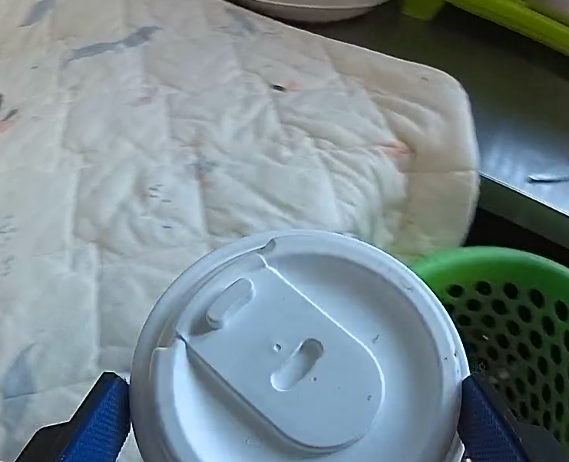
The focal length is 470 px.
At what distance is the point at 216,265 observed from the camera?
0.123 meters

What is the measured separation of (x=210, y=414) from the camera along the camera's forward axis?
0.104 meters

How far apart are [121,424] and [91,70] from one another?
12.57 inches

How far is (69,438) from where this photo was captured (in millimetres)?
82

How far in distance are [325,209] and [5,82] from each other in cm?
29.3

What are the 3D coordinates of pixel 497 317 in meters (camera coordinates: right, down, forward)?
(0.166, 0.066, 0.339)

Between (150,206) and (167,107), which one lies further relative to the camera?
(167,107)

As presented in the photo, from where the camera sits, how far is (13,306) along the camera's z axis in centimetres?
21.4

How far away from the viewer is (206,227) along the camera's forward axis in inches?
10.00

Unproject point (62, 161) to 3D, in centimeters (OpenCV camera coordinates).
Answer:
(-14.3, -4.6, 28.1)

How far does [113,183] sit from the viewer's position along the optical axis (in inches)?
10.67

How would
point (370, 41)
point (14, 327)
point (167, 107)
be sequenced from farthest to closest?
point (370, 41) → point (167, 107) → point (14, 327)

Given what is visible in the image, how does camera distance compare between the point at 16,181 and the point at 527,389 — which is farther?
the point at 527,389

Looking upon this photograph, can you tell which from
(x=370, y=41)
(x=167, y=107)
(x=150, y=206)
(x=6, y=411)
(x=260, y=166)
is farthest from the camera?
(x=370, y=41)

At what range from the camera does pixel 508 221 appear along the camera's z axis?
32.8 centimetres

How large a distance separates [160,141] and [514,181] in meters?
0.248

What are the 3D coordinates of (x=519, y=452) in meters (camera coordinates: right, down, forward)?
(0.045, 0.043, 0.076)

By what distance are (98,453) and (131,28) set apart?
383mm

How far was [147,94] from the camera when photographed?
327 mm

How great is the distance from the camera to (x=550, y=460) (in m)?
0.072

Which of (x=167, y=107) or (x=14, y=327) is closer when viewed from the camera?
(x=14, y=327)

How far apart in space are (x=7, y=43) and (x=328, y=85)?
30.0cm

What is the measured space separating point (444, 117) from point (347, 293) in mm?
235
